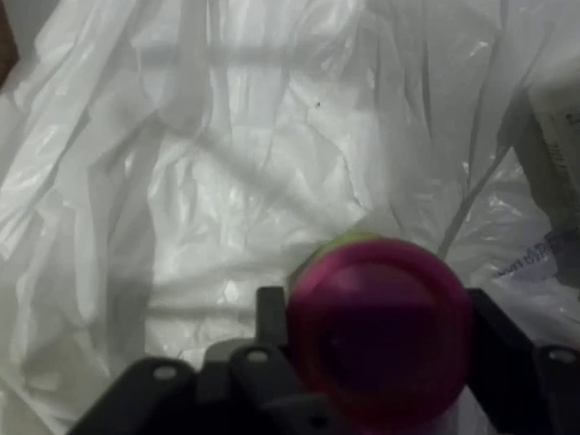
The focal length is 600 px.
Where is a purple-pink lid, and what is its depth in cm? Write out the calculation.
Position in the image: (378, 298)
Endpoints: (380, 239), (380, 431)
Size in pixels = 431 - 239 = 192 px
Physical size ~ 5.1 cm
Depth = focal length * physical size / size in pixels = 600 * 5.1 / 192 = 15.9 cm
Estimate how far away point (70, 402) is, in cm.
18.1
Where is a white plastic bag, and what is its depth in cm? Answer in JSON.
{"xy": [265, 99], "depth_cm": 20.4}
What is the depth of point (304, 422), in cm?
9.6
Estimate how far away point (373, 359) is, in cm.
15.6
